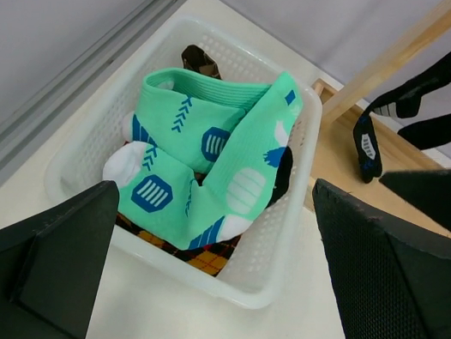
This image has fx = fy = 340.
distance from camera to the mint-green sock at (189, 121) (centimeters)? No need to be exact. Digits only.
41
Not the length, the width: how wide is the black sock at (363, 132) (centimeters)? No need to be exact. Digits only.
4
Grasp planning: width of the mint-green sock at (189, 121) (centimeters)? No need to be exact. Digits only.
19
